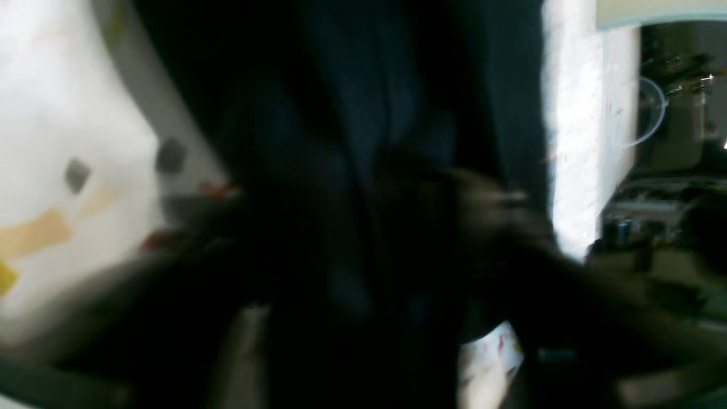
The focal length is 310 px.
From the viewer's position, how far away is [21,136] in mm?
62

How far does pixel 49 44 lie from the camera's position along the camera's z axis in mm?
65

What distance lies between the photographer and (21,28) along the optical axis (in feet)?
0.198

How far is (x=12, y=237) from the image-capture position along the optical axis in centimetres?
6.3

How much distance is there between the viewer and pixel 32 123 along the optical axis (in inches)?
2.50

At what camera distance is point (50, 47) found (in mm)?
65

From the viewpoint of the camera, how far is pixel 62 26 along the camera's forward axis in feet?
0.217
